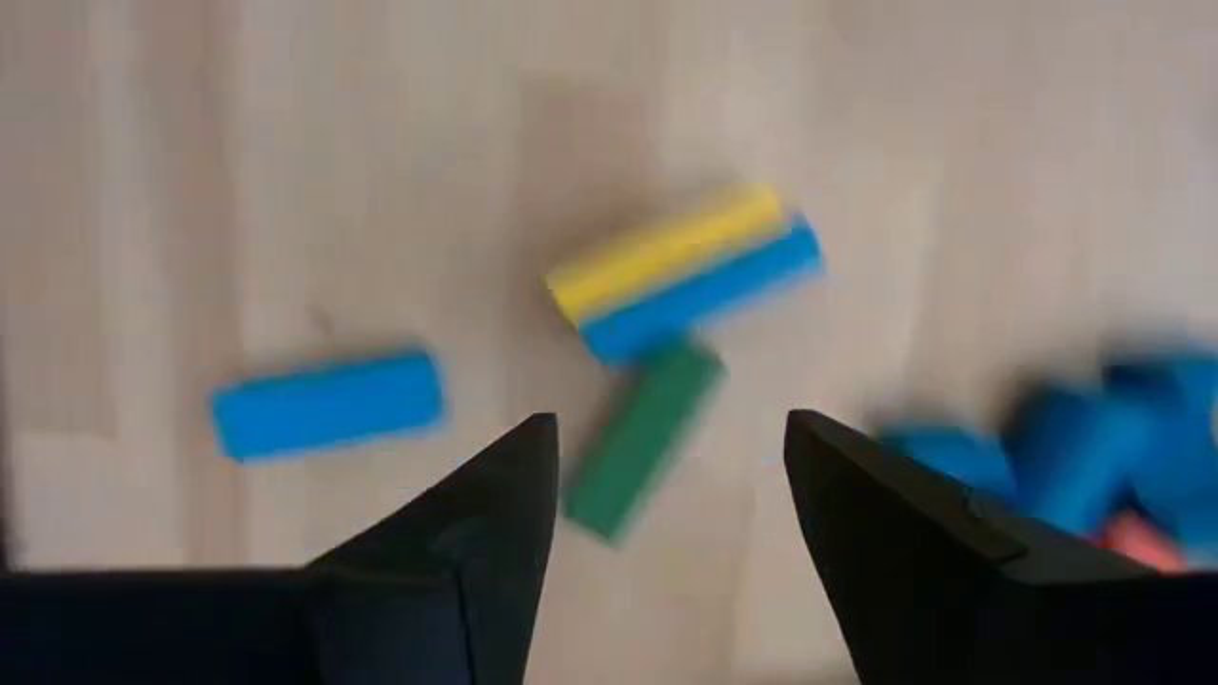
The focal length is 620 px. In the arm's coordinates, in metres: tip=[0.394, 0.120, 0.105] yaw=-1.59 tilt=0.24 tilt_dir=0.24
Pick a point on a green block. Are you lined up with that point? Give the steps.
Green block: at (640, 436)
Going straight down, the gripper lands at: (657, 361)
Offset right in the picture ≈ -0.006 m
Offset up in the picture ≈ -0.025 m
Picture right, in the arm's axes = (cos(yaw), sin(yaw)) = (cos(-1.59), sin(-1.59)) = (-0.019, -1.000)
Picture up, in the arm's axes = (-sin(yaw), cos(yaw)) = (1.000, -0.019)
Move = offset right * picture right + offset up * picture up = -0.006 * (-0.019, -1.000) + (-0.025) * (1.000, -0.019) = (-0.025, 0.006) m
Goal = tip + move = (0.394, 0.120) + (-0.025, 0.006) = (0.369, 0.126) m
Length of the move = sqrt((-0.025)^2 + 0.006^2) = 0.026 m
Lined up (within 0.02 m)? 0.026 >= 0.02, so no
